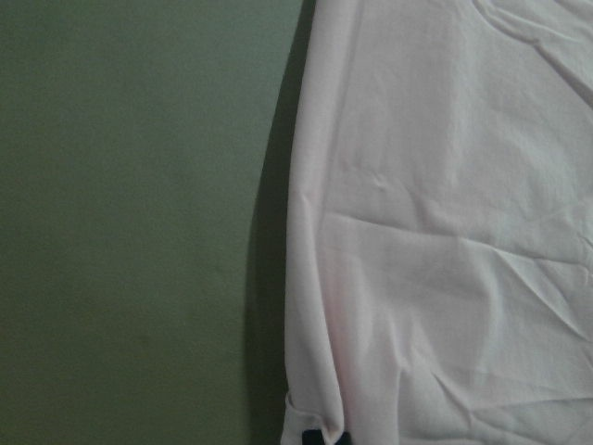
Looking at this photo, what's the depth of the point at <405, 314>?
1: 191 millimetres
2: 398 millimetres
1
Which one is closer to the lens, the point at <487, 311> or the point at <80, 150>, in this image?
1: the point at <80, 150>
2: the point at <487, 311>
1
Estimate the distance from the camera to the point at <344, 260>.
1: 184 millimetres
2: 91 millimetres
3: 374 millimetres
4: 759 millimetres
1
